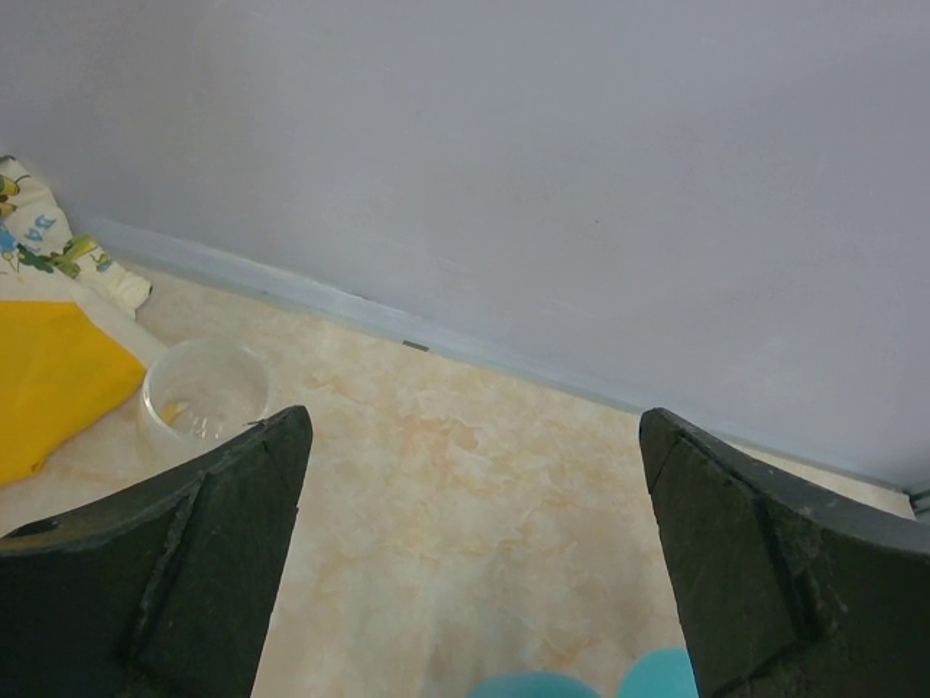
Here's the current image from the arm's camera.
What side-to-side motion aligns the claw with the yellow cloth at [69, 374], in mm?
Left: 275 mm.
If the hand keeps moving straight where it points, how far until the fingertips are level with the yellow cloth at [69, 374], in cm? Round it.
15 cm.
